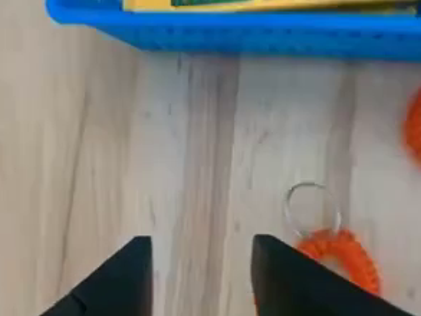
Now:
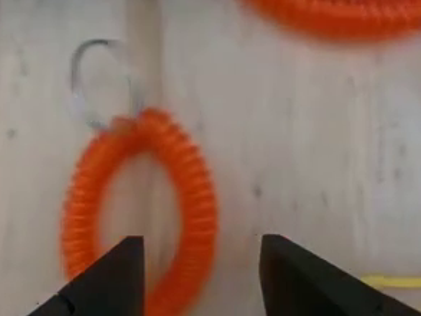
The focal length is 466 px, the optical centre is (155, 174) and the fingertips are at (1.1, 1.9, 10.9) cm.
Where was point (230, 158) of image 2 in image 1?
[394, 271]
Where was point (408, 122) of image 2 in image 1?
out of view
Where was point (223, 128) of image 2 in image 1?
[391, 249]
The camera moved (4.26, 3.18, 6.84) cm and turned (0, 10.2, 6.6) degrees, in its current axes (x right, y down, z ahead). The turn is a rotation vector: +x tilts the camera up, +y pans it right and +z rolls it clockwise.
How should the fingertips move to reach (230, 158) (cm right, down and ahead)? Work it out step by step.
Same point in image 1: (394, 271)
Lens distortion: small
With the camera's turn undone = (394, 271) rotated by (0, -10.2, -6.6) degrees = (306, 243)
Disparity in y = 243 − 158 = 85 px
Pixels from centre = 243 − 174 = 69 px
Depth = (focal length × move down − pixels from centre × move ahead) / disparity = (466 × 3.18 − 69 × 6.84) / 85 = (1481.88 − 471.96) / 85 = 1009.92 / 85 = 11.9 cm
Right of the camera = (x − centre x) × depth / focal length = (230 − 155) × 11.9 / 466 = 1.9 cm
Down from the camera = (y − centre y) × depth / focal length = (158 − 174) × 11.9 / 466 = -0.4 cm
From the fingertips = (right, down, depth) − fingertips = (1.9, -0.4, 11.9) − (1.1, 1.9, 10.9) = (0.8, -2.3, 1.0) cm
Between the fingers? no
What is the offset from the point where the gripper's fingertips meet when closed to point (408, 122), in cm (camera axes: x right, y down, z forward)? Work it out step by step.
Same point in image 1: out of view, so can't triangulate
Depth by eye ≈ 11.7 cm
Right of the camera = (x − centre x) × depth / focal length = (408 − 155) × 11.7 / 466 = 6.4 cm
Down from the camera = (y − centre y) × depth / focal length = (122 − 174) × 11.7 / 466 = -1.3 cm
From the fingertips = (right, down, depth) − fingertips = (6.4, -1.3, 11.7) − (1.1, 1.9, 10.9) = (5.3, -3.2, 0.8) cm
Between the fingers? no
